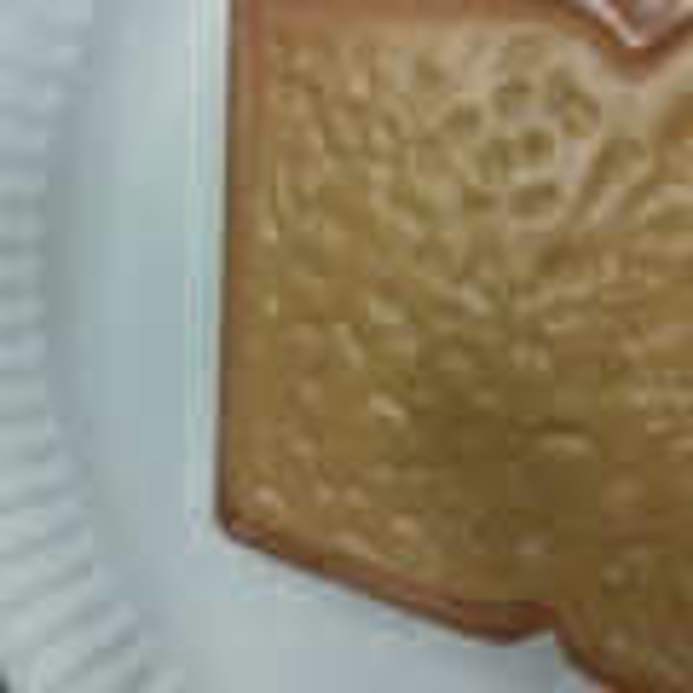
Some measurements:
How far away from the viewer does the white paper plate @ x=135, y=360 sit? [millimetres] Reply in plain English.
Seen from the camera, the white paper plate @ x=135, y=360 lies at a depth of 158 millimetres.

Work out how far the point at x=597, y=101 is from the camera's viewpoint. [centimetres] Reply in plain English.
The point at x=597, y=101 sits 9.6 centimetres from the camera.

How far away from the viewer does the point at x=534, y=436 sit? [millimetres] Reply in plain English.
The point at x=534, y=436 is at a depth of 106 millimetres.

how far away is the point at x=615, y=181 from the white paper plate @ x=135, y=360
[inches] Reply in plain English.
The real-world distance between the white paper plate @ x=135, y=360 and the point at x=615, y=181 is approximately 3.7 inches.

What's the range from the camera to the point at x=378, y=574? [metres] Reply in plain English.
The estimated depth of the point at x=378, y=574 from the camera is 0.122 metres.

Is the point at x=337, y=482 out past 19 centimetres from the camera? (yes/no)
no

